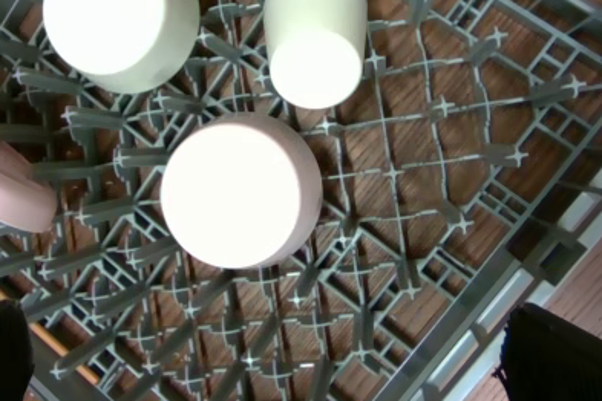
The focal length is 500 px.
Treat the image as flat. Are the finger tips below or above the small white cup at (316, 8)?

Below.

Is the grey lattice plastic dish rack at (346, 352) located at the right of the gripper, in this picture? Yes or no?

Yes.

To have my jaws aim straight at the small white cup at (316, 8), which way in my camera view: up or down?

Up.

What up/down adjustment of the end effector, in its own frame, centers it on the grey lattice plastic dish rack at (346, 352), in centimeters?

Down 24.6 cm.

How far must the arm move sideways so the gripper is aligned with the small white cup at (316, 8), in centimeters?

Right 3.0 cm.

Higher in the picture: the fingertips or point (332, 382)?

The fingertips.

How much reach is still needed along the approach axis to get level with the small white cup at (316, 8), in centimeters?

24.9 cm.

